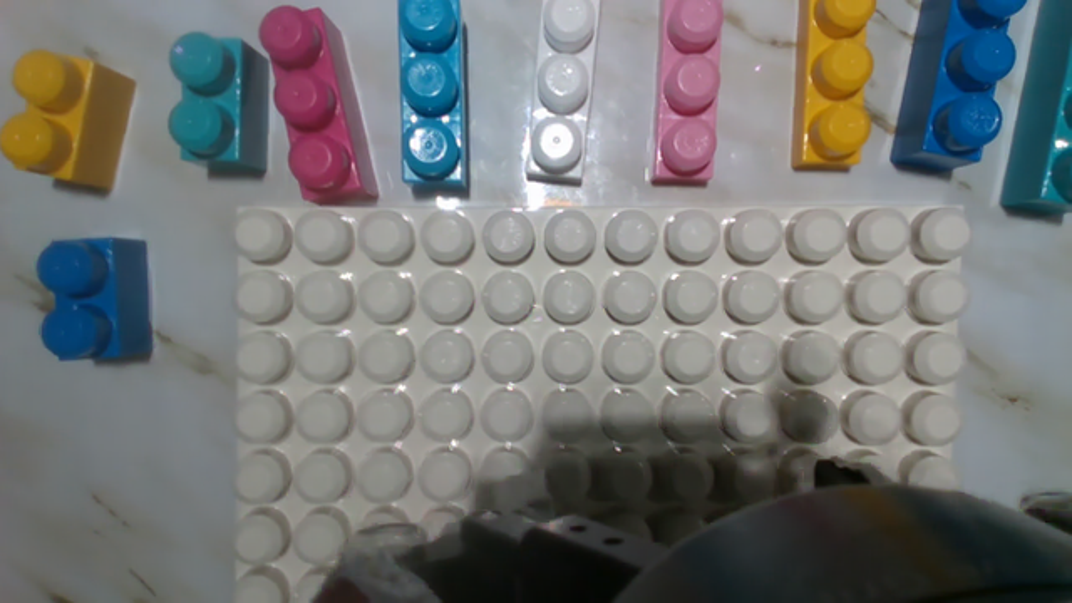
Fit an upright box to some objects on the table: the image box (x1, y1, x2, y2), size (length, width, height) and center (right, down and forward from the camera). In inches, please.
- light pink building block: [260, 7, 377, 204], [3.6, 1.3, 2.2], [-4.3, -3.8, 15.6] in
- blue toy building block: [37, 238, 152, 360], [2.4, 1.3, 2.0], [-8.9, 0.0, 15.8] in

